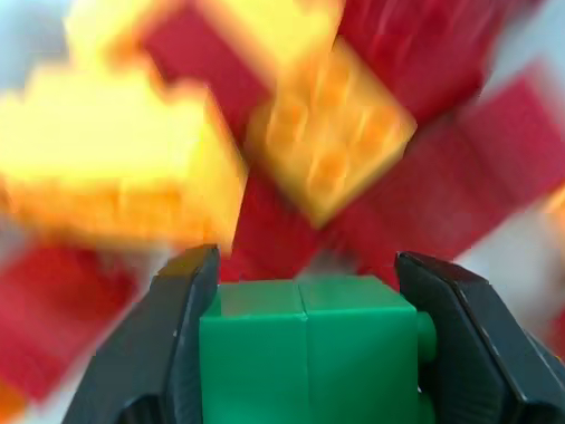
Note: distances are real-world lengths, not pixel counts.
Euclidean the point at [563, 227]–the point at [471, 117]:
37 mm
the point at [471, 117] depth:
118 mm
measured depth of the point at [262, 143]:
112 mm
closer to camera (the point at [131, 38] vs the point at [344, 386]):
The point at [344, 386]
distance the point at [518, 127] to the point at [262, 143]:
67 mm
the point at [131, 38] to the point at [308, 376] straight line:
85 mm
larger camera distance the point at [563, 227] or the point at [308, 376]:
The point at [563, 227]
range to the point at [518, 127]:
117 mm
